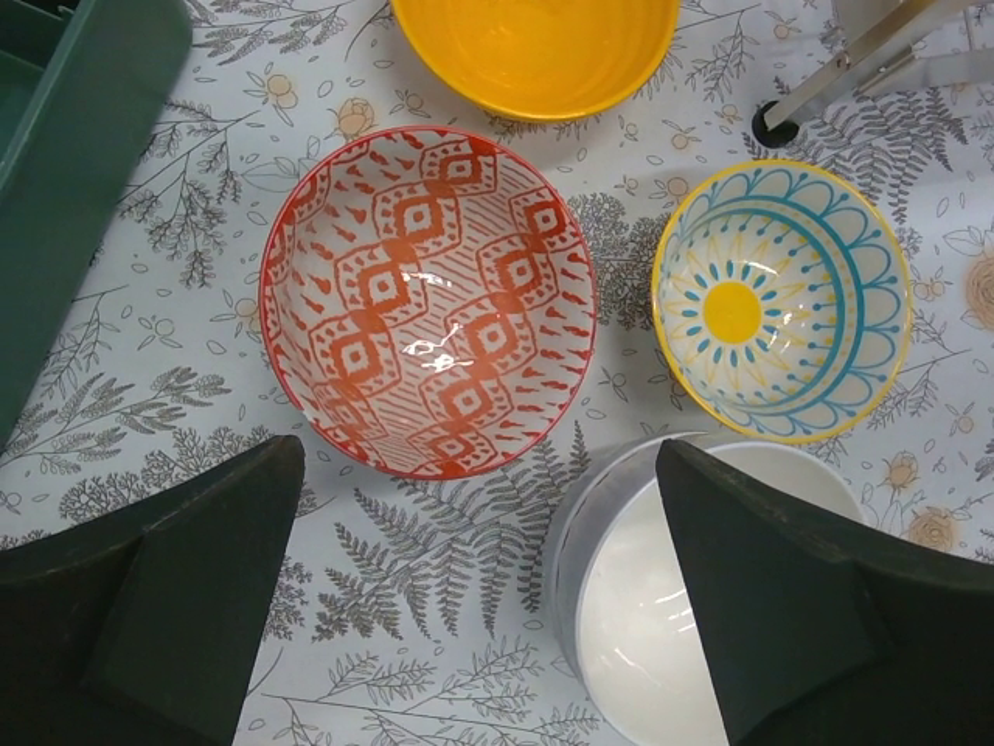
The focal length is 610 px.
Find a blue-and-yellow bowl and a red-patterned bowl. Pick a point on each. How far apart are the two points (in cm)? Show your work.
Blue-and-yellow bowl: pixel (781, 299), depth: about 30.4 cm
Red-patterned bowl: pixel (426, 288), depth: about 24.8 cm
Offset in the image plane: about 17.3 cm
Depth offset = 30.4 - 24.8 = 5.6 cm
Distance = sqrt(offset in the image plane^2 + depth offset^2) = sqrt(17.3^2 + 5.6^2) = 18.2 cm
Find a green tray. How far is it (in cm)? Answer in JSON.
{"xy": [90, 69], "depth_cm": 20.9}
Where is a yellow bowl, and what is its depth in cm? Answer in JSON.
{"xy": [536, 61], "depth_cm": 29.2}
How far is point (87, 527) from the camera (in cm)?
8.9
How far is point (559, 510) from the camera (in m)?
0.244
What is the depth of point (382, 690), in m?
0.280
